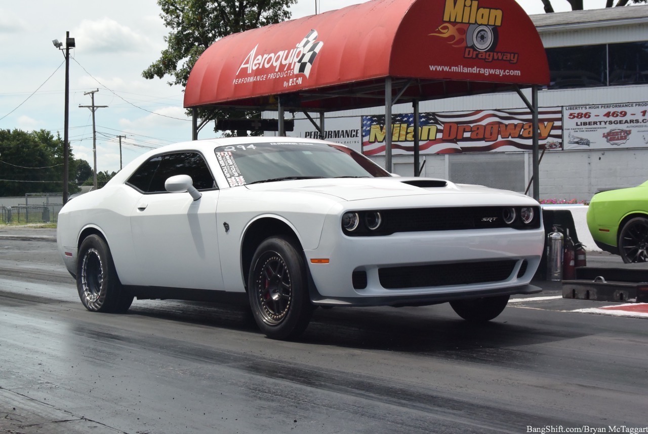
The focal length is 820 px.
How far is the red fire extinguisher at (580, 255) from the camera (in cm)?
1098.4
